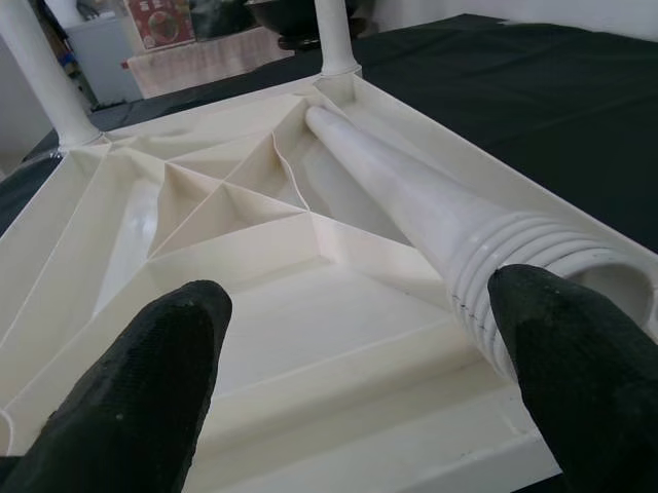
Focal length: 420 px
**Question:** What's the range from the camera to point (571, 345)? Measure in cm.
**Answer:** 7.0 cm

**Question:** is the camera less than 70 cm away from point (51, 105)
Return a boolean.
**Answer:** true

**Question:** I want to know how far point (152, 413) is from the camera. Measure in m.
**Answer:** 0.063 m

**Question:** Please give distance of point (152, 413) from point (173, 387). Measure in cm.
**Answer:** 0.7 cm

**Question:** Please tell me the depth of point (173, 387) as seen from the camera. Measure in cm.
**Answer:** 6.9 cm

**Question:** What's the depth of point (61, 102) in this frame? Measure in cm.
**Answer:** 42.3 cm

